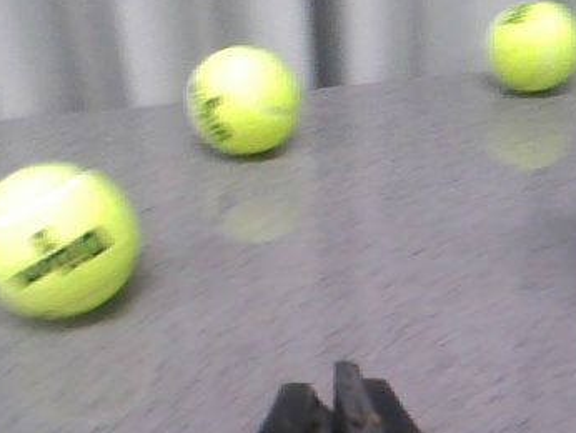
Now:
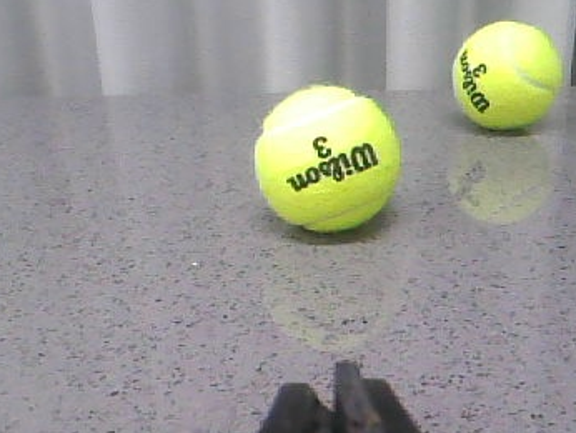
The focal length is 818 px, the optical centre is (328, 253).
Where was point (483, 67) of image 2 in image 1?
[219, 98]
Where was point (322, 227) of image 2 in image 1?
[64, 313]
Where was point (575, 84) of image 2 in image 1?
[318, 86]
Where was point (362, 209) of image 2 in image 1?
[104, 288]
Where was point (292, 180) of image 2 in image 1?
[18, 275]
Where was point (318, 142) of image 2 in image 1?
[36, 238]
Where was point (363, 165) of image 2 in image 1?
[93, 252]
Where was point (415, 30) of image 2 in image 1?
[150, 46]
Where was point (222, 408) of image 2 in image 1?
out of view
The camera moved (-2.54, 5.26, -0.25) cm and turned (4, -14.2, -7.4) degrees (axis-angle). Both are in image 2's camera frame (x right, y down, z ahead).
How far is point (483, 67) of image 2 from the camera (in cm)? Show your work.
Match in image 1: (219, 98)
Lens distortion: small
Corrected for the turn = (219, 98) rotated by (-4, 14.2, 7.4) degrees = (439, 157)
Shift in y = 157 - 67 = 90 px
Pixels from centre = 157 - 253 = -96 px
Depth = (focal length * move down - pixels from centre * move ahead) / shift = (818 * 5.26 - (-96) * (-0.25)) / 90 = (4302.68 - 24) / 90 = 4278.68 / 90 = 47.5 cm
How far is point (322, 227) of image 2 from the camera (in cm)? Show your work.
Match in image 1: (64, 313)
Lens distortion: small
Corrected for the turn = (64, 313) rotated by (-4, 14.2, 7.4) degrees = (265, 346)
Shift in y = 346 - 227 = 119 px
Pixels from centre = 346 - 253 = 93 px
Depth = (focal length * move down - pixels from centre * move ahead) / shift = (818 * 5.26 - 93 * (-0.25)) / 119 = (4302.68 - (-23.25)) / 119 = 4325.93 / 119 = 36.4 cm
